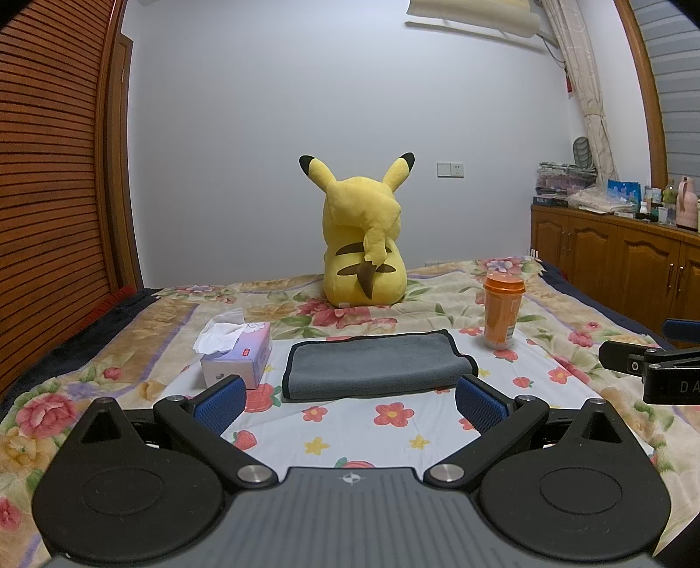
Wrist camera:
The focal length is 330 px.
Give me the depth of the surface at (578, 491). I need it in metres. -> approximately 0.04 metres
From the viewpoint of this shot, is the surface at (358, 251) under 1 metre away? -> yes
Which is closer: the surface at (547, 531), the surface at (402, 225)? -> the surface at (547, 531)
The surface at (358, 251) to the surface at (348, 132), how far, in metres? -> approximately 1.15 metres
please estimate depth for the surface at (229, 207)
I need it in metres. -> approximately 1.72 metres
